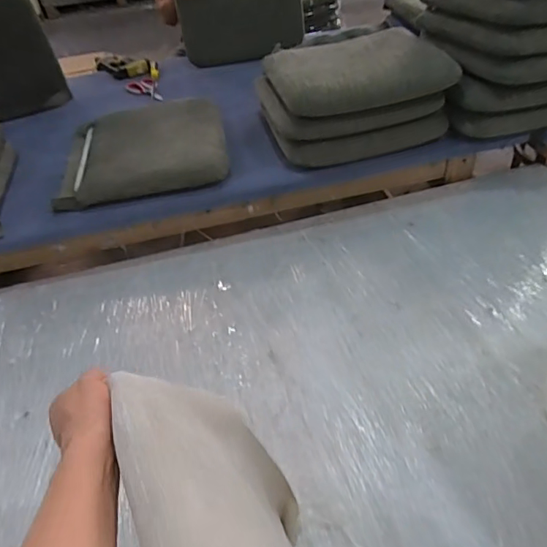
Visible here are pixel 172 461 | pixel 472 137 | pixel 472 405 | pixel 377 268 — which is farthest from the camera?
pixel 472 137

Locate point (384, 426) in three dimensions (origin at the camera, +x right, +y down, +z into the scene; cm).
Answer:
(20.0, 27.7, 88.5)

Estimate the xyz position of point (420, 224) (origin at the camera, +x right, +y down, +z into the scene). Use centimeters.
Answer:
(38.1, -12.8, 127.4)

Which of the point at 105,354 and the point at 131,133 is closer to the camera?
the point at 105,354

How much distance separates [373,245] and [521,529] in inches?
27.05

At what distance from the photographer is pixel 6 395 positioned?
1.011 m

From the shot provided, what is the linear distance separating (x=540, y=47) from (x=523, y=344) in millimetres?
730

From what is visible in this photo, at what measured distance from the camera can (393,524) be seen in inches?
30.48

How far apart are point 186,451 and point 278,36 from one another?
5.320ft

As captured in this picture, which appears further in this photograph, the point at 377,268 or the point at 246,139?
the point at 246,139

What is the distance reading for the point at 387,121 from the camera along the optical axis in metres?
1.215

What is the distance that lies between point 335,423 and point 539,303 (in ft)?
1.751

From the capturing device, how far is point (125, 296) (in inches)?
46.88

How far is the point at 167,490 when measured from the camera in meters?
0.389

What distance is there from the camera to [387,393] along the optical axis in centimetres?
93.2

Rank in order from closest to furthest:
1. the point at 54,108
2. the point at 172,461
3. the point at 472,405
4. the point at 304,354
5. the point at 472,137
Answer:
the point at 172,461 < the point at 472,405 < the point at 304,354 < the point at 472,137 < the point at 54,108

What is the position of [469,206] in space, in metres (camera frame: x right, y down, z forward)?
(0.522, -0.178, 1.303)

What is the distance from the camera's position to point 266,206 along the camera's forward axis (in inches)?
51.85

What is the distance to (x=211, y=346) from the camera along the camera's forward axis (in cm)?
105.1

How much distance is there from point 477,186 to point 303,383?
812mm

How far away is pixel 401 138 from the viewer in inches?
49.89

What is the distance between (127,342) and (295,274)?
16.44 inches

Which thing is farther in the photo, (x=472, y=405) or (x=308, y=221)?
(x=308, y=221)
